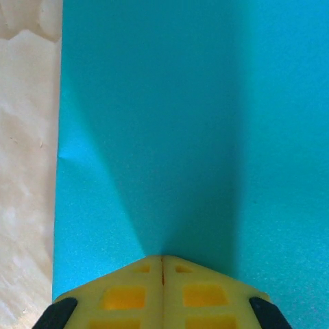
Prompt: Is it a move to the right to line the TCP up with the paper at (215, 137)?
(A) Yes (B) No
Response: A

